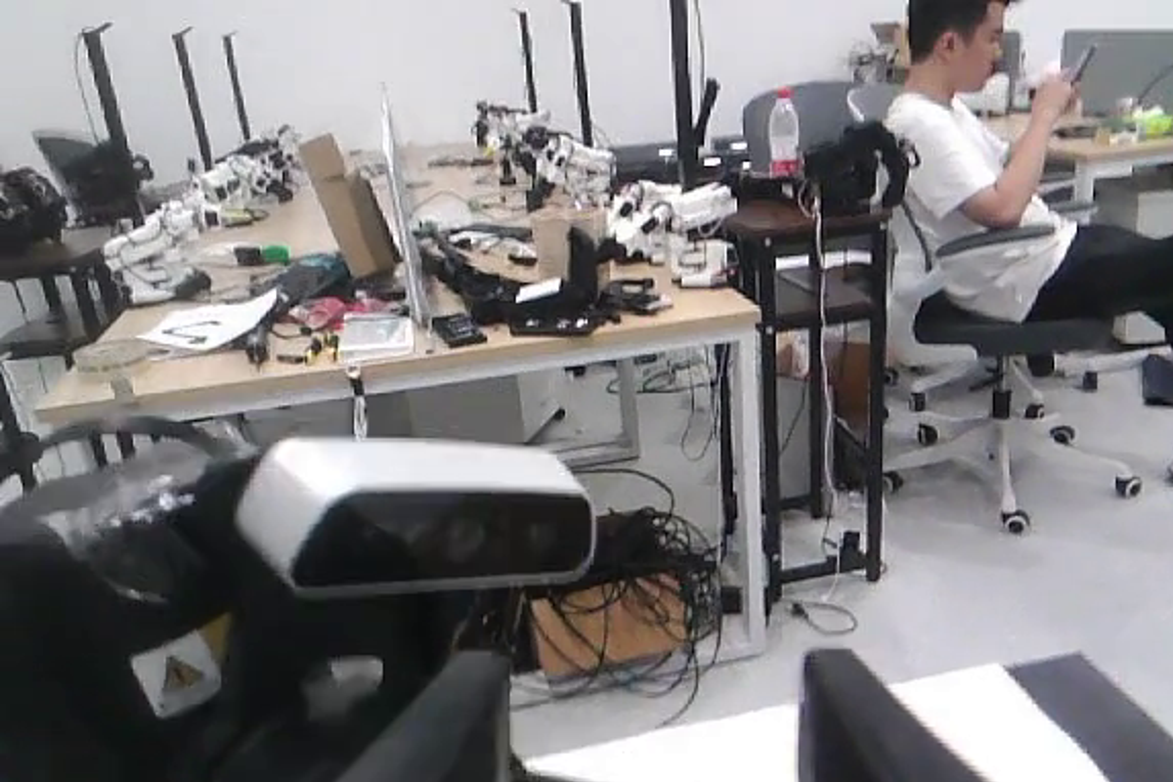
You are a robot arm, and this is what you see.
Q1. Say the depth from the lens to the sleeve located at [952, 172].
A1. ~2.20 metres

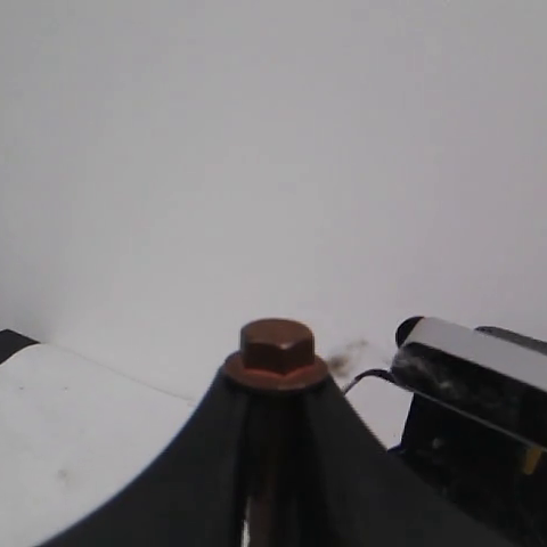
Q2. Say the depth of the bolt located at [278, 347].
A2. ~0.10 metres

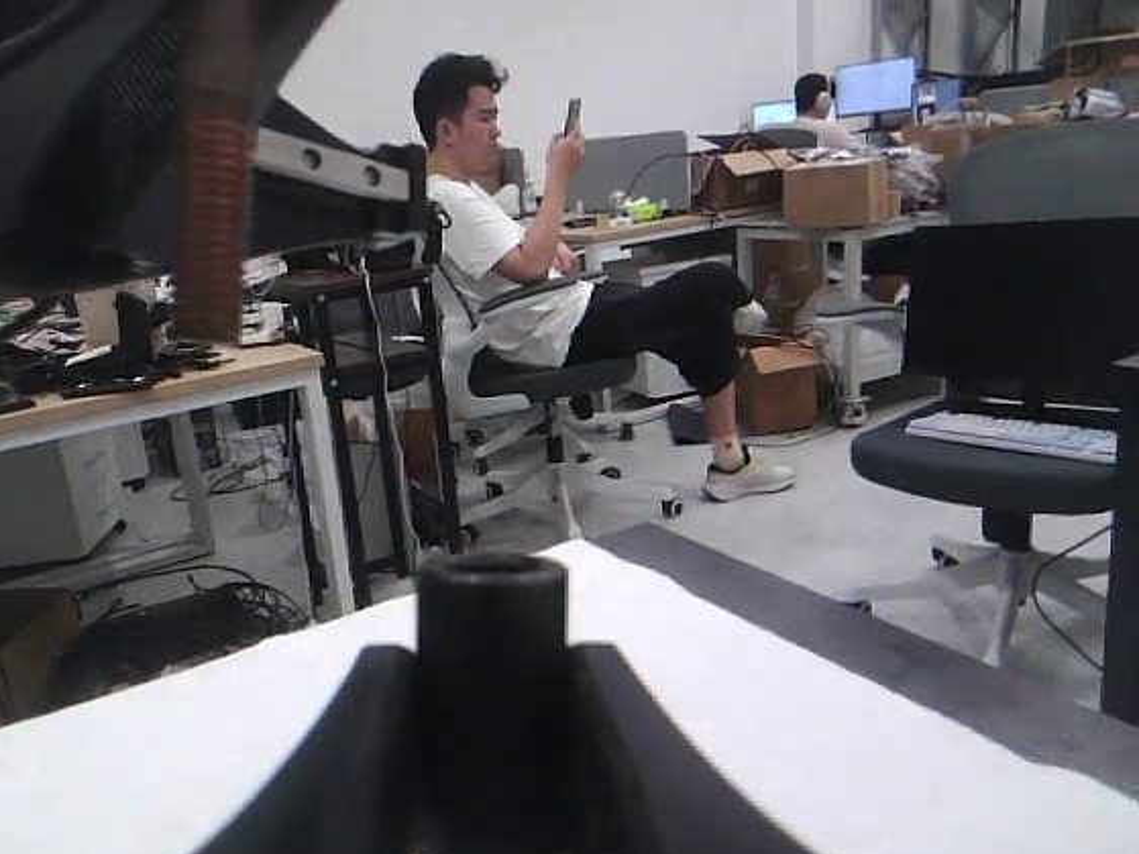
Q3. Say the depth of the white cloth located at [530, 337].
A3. ~2.54 metres

